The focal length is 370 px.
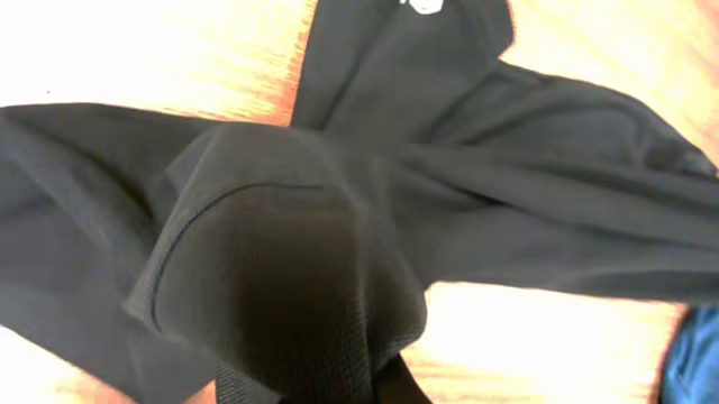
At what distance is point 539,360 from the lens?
335mm

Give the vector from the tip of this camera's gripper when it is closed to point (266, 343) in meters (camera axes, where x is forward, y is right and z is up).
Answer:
(-0.014, -0.020, 0.002)

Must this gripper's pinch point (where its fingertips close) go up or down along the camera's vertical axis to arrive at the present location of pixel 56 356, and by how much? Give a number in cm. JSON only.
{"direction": "down", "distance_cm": 4.6}

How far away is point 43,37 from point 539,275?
356 mm

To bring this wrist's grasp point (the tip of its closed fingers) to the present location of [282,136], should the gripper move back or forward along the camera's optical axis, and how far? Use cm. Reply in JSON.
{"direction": "forward", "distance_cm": 10.3}

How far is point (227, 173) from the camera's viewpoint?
0.468 ft

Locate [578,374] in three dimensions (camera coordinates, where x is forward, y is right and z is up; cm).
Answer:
(36.2, 21.9, -17.2)

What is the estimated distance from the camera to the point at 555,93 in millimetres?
288

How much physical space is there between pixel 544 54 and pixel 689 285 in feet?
0.99

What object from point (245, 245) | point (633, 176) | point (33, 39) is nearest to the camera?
point (245, 245)

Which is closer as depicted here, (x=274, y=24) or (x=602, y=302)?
(x=274, y=24)

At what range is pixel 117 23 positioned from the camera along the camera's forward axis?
17.7 centimetres

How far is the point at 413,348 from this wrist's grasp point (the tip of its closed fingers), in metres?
0.20

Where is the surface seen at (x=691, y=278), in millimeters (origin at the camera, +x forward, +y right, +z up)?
(378, 347, -80)

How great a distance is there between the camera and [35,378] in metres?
0.18

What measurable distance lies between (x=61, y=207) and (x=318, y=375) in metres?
0.18

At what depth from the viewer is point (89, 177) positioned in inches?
6.94

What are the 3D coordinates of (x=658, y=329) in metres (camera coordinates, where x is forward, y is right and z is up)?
(0.410, 0.340, -0.144)

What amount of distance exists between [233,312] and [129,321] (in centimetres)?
14.0

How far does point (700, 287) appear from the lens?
0.39 meters

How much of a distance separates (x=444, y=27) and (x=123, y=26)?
0.613 feet

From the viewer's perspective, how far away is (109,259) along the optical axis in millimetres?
185

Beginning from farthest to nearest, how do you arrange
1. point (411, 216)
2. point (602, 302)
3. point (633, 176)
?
1. point (602, 302)
2. point (633, 176)
3. point (411, 216)

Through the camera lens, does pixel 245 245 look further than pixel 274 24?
No

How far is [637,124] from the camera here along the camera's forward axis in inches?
12.98

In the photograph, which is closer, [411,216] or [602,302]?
[411,216]

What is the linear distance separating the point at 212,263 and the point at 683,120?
0.48 metres
